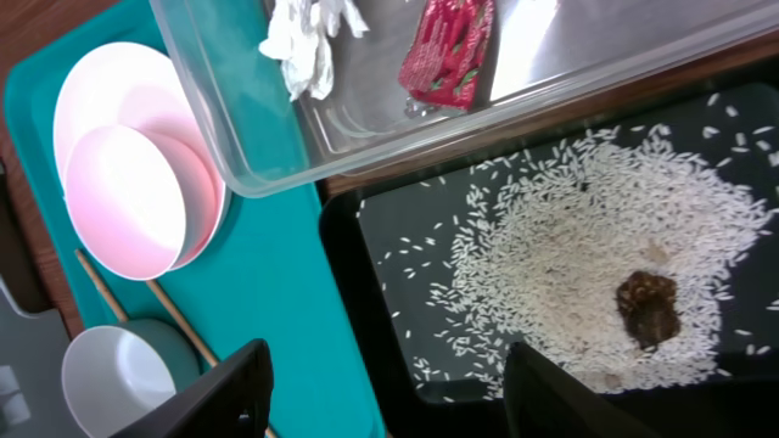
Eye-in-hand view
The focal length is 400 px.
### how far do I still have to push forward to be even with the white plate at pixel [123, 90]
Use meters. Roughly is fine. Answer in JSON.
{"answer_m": 0.27}

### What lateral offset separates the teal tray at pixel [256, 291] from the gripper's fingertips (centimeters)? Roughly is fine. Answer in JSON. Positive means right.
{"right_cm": -11}

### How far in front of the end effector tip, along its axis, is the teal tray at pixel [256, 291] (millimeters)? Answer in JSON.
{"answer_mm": 206}

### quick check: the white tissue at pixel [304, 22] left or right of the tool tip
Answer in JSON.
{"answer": "left"}

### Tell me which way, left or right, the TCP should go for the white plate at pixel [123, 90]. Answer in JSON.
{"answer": "left"}

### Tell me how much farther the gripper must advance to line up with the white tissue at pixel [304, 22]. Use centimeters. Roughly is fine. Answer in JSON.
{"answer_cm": 19}

